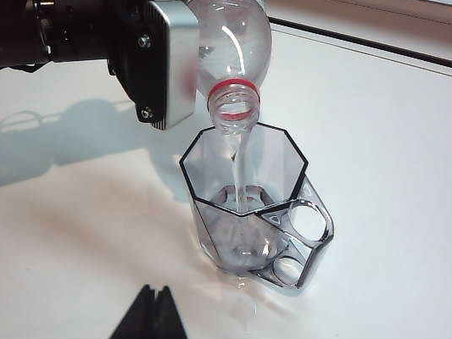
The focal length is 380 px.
How far does the hand have to reach forward to get level with the bottle?
a) 0.08 m
b) 0.13 m
c) 0.31 m
d) 0.20 m
d) 0.20 m
Tell me the horizontal and vertical moves to align the end effector with the bottle.
a) right: 0.03 m, then down: 0.03 m
b) left: 0.03 m, then down: 0.03 m
c) right: 0.03 m, then up: 0.03 m
d) left: 0.03 m, then up: 0.03 m
c) right: 0.03 m, then up: 0.03 m
